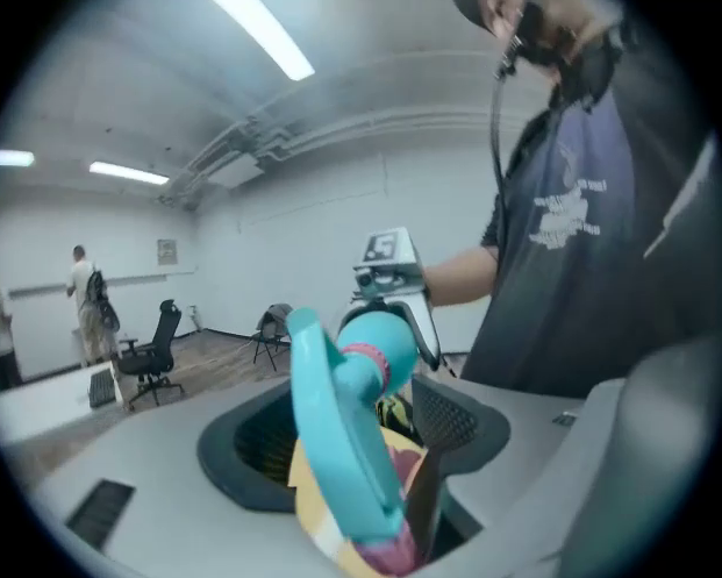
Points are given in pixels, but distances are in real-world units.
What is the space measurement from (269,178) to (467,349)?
4610 millimetres

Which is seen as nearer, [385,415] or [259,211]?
[385,415]

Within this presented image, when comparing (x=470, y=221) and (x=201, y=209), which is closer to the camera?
(x=470, y=221)

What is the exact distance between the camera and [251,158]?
2.142m

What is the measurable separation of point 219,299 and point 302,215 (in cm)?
299.3

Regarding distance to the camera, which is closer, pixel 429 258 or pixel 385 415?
pixel 385 415

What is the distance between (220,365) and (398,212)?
11.975 feet

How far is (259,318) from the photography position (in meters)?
3.253

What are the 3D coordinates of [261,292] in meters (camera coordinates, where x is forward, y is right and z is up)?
(3.164, -1.967, -0.069)

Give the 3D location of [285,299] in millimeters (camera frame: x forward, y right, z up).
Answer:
(3032, -1376, -191)

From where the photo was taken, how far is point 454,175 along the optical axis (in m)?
2.115

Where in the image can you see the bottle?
[374,337]

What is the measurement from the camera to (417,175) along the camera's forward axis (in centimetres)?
223.7

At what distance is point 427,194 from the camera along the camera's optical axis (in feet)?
7.406

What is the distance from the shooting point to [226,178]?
244.0cm

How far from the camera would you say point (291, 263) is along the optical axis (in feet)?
9.541

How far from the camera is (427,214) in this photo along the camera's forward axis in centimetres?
230.3

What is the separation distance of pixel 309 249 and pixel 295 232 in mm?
418
